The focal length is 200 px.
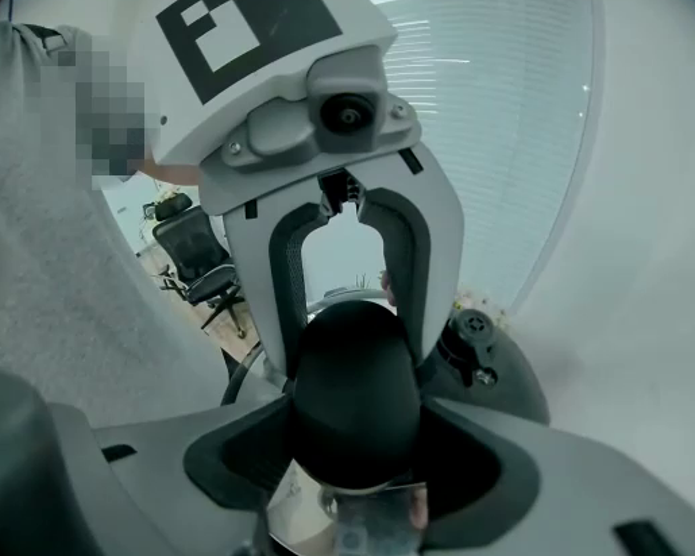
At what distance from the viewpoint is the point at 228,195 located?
8.2 centimetres

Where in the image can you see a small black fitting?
(479, 351)

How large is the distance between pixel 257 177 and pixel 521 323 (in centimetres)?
75.9

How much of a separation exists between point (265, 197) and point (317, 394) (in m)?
0.096

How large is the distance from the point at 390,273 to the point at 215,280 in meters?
1.560

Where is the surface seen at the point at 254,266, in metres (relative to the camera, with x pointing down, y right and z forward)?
(-0.006, -0.042, 0.090)

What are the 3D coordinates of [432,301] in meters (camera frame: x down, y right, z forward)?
(0.011, 0.040, 0.090)

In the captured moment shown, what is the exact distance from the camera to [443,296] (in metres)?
0.089

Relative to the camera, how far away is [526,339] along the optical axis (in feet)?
1.688

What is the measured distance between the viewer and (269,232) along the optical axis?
3.41 inches

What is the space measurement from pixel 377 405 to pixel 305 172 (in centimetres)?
11.0

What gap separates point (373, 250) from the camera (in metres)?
0.767

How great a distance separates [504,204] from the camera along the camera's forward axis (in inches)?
16.84

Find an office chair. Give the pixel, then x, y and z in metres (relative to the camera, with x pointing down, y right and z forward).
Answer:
(200, 262), at (-0.166, -1.331, 1.646)

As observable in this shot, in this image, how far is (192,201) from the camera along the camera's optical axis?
70.89 inches

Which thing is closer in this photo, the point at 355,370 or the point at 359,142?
the point at 359,142

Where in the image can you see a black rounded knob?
(352, 392)

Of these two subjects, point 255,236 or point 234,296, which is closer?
point 255,236

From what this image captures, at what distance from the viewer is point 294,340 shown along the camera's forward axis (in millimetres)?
101
